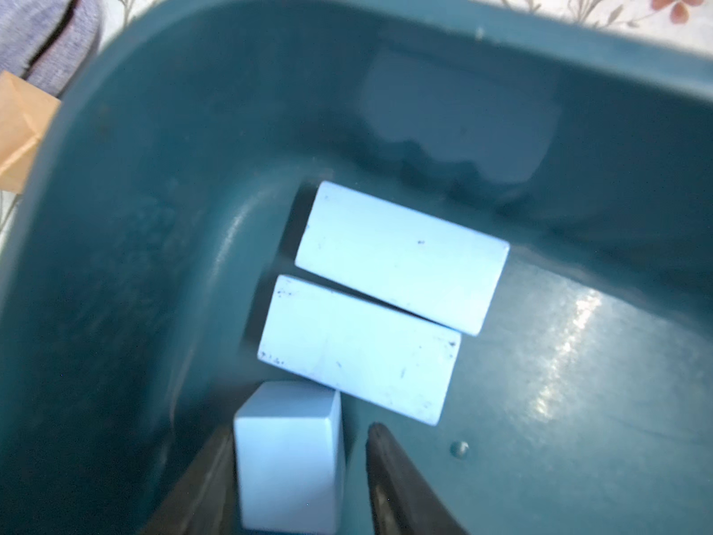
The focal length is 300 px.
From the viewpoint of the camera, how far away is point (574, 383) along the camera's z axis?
10.2cm

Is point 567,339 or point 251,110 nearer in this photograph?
point 251,110

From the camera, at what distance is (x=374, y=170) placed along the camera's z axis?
0.319 feet

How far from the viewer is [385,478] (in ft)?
0.253

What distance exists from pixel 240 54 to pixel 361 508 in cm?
13.2

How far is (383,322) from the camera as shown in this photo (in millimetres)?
91

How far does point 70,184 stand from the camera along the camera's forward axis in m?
0.055

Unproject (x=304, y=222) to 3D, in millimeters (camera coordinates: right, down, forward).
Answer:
(-19, -15, 104)

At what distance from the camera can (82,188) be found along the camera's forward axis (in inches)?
2.28

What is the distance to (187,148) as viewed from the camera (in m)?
0.076

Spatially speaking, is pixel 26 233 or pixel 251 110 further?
pixel 251 110

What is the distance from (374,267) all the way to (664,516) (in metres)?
0.108

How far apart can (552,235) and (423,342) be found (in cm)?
4.8

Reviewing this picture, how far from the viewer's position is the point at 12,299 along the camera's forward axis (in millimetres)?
52

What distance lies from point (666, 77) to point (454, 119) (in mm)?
29

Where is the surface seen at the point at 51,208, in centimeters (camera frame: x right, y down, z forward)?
(-6.4, -1.2, 5.3)

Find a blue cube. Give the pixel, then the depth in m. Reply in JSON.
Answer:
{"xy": [288, 456], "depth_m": 0.076}

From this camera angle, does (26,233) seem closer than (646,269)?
Yes
